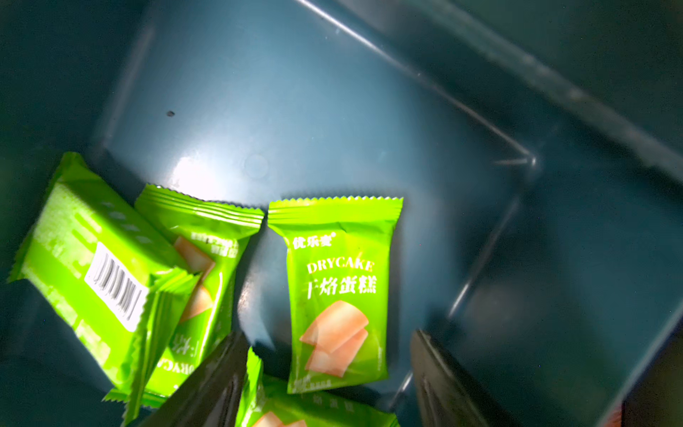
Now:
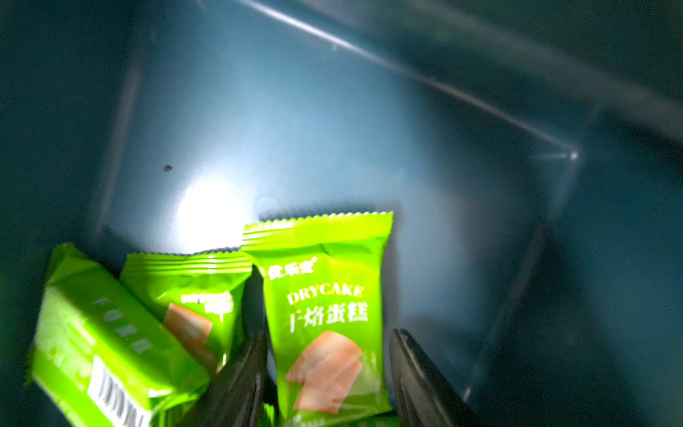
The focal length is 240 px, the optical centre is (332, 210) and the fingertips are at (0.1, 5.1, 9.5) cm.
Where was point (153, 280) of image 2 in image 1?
[167, 212]
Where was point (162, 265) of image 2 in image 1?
[177, 202]
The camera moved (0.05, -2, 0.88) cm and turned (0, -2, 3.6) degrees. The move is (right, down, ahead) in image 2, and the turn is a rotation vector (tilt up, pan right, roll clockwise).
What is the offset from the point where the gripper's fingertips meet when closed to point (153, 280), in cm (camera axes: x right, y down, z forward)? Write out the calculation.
Match in image 1: (167, 212)
Lens distortion: small, but non-square pixels can throw off triangulation
Estimated depth: about 9.7 cm
Right of the camera: about -7.3 cm
Down from the camera: about 2.6 cm
From the fingertips = (right, down, depth) - fingertips = (-7.3, 2.6, 9.7) - (0.1, 5.1, 9.5) = (-7.4, -2.5, 0.2) cm
Between the fingers? no
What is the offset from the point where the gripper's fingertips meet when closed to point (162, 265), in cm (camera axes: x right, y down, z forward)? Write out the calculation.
Match in image 1: (177, 202)
Lens distortion: small, but non-square pixels can throw off triangulation
Estimated depth: about 9.9 cm
Right of the camera: about -7.0 cm
Down from the camera: about 2.1 cm
From the fingertips = (right, down, depth) - fingertips = (-7.0, 2.1, 9.9) - (0.1, 5.1, 9.5) = (-7.1, -3.0, 0.4) cm
Between the fingers? no
